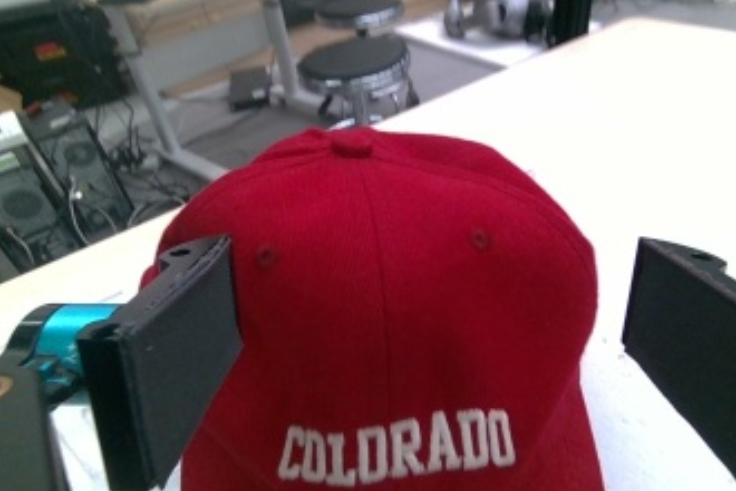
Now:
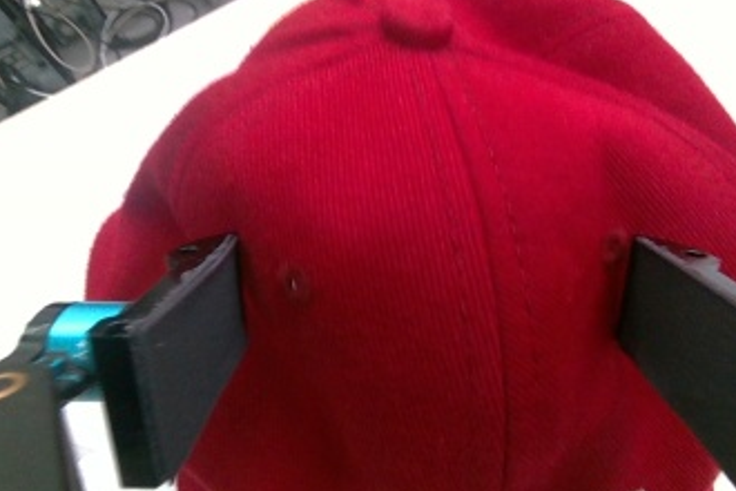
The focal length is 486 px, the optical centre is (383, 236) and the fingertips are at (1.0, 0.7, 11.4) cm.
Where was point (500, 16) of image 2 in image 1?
[415, 147]
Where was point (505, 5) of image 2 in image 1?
[416, 142]
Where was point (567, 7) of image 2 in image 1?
[453, 144]
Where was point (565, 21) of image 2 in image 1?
[453, 150]
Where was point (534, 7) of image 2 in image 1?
[434, 144]
